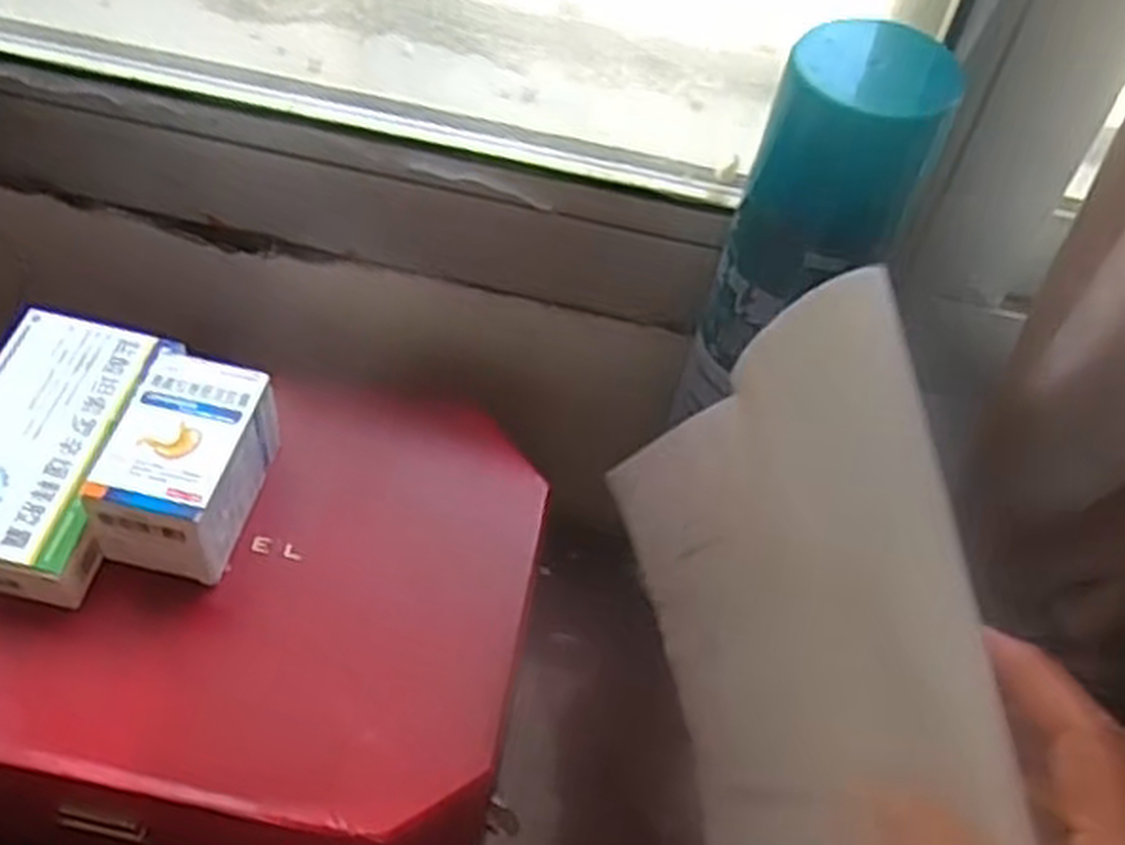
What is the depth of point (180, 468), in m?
0.435
